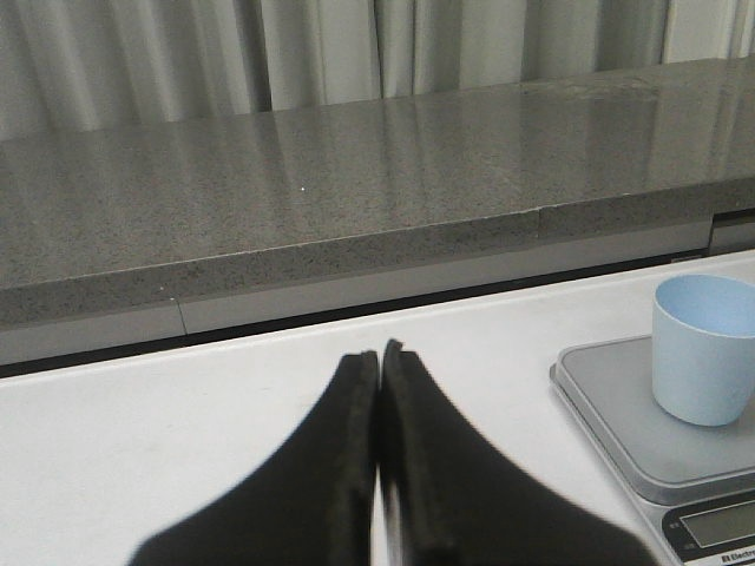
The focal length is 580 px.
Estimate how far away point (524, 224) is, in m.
0.60
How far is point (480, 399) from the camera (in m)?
0.48
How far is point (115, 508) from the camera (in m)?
0.41
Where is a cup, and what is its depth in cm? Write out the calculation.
Pixel: (703, 313)
Endpoints: (703, 275), (703, 425)
Size in pixels = 425 − 275 = 150 px
Actual size ≈ 10.1 cm
Depth = focal length × actual size ÷ size in pixels = 580 × 10.1 ÷ 150 = 39.1 cm
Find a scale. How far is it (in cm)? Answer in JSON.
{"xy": [688, 474], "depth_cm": 35.8}
